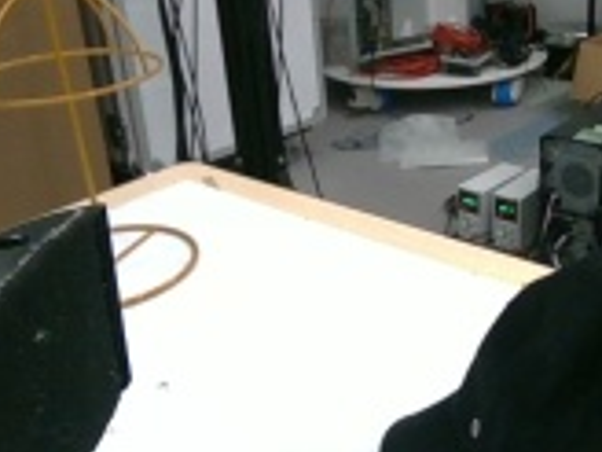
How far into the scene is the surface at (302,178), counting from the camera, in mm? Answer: Its depth is about 2674mm.
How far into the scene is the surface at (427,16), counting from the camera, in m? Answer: Roughly 3.270m from the viewpoint.
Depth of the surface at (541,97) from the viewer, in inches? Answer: Estimated at 125.7in.
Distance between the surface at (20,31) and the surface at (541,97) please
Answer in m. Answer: They're about 2.011m apart.
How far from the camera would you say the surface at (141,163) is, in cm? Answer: Close to 240.6cm.
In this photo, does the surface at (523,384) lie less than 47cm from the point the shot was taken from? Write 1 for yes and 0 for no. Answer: 1
